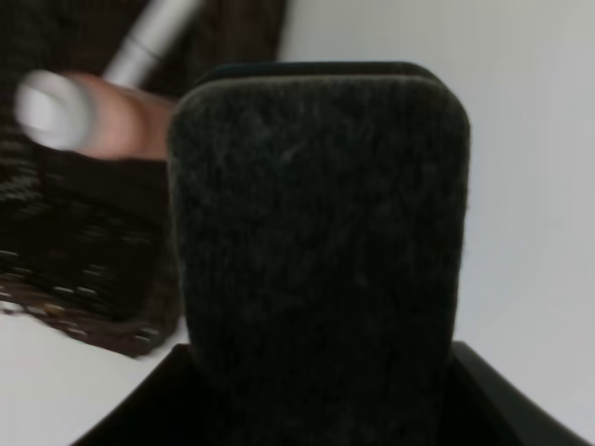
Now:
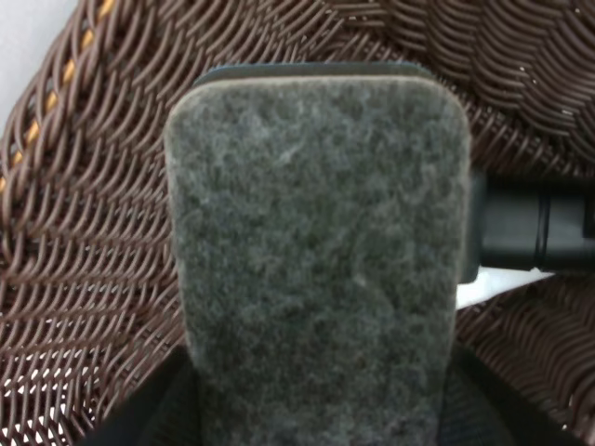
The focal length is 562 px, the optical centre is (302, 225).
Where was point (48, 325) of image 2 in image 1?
out of view
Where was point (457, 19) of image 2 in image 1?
out of view
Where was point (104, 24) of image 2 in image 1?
out of view
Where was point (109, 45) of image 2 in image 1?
out of view
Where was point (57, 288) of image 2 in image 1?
out of view
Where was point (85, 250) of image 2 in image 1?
out of view
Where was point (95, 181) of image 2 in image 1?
out of view
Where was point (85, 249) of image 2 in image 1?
out of view
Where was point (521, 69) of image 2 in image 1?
out of view
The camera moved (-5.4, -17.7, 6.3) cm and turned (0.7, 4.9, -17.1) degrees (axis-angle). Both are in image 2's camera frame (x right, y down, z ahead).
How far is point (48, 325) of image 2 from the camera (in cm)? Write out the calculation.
Match in image 1: out of view, so can't triangulate
Estimated depth ~ 22.3 cm
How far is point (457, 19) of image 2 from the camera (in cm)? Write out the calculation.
Match in image 1: out of view, so can't triangulate
Estimated depth ~ 17.3 cm
